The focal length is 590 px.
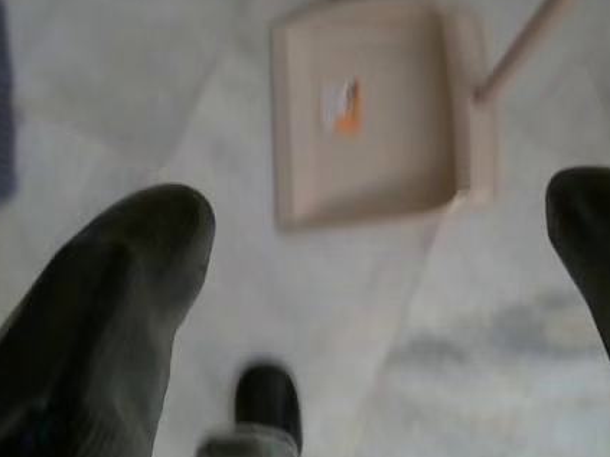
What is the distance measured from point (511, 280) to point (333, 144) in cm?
25.7

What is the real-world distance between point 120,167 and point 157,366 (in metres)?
0.65

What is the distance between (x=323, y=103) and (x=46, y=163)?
33.8 centimetres

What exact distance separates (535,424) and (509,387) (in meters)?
0.05

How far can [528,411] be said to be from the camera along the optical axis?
2.172 feet

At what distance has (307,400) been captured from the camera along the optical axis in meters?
0.66

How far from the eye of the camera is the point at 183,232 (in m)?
0.09

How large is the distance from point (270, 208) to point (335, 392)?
220mm

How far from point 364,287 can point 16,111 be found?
46.9 centimetres

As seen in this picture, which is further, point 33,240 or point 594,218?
point 33,240

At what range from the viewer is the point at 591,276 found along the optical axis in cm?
9.0

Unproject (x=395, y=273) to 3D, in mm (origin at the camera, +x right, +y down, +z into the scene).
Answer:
(104, 51, 675)

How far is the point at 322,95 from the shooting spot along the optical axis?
0.69 metres

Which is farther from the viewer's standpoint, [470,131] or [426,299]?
[426,299]

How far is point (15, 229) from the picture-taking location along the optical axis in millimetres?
682

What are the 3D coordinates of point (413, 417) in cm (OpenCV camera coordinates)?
(12.0, 20.9, 66.2)

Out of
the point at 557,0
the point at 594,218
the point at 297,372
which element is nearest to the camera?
the point at 594,218

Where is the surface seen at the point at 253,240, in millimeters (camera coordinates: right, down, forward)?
(-60, 13, 679)

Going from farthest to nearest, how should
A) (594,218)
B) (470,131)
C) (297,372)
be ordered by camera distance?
(297,372) → (470,131) → (594,218)

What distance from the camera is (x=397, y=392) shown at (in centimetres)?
66.4

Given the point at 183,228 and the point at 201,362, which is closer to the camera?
the point at 183,228

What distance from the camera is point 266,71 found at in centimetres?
69.9

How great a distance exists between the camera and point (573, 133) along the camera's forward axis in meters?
0.69
